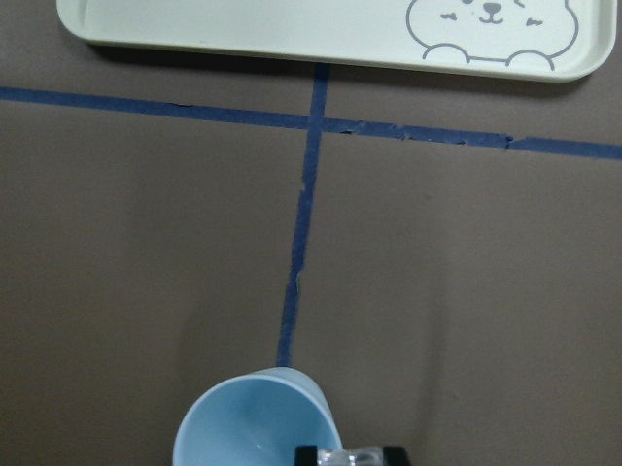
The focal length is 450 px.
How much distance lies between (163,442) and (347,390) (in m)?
0.121

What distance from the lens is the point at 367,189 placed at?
0.295m

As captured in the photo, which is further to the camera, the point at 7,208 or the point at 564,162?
the point at 7,208

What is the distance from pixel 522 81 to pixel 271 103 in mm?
167

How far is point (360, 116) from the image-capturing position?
302 mm

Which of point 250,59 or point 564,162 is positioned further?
point 250,59

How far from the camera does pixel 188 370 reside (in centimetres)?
29.0

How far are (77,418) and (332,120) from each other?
258 mm

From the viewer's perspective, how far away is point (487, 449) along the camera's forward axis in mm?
270

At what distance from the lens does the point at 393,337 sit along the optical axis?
0.927ft

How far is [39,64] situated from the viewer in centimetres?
32.6

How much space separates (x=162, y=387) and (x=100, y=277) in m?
0.085

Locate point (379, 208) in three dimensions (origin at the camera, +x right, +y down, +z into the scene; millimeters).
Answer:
(44, -15, 293)

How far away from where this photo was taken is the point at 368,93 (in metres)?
0.303

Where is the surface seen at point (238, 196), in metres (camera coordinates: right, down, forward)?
(-0.049, -0.023, 0.302)

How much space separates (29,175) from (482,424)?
343 millimetres

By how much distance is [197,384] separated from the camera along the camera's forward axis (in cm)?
28.8

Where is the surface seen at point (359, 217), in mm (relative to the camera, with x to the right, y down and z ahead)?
(31, -9, 293)

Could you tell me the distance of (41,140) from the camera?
318 mm

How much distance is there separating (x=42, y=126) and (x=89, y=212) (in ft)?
0.242

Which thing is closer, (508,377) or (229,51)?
(508,377)
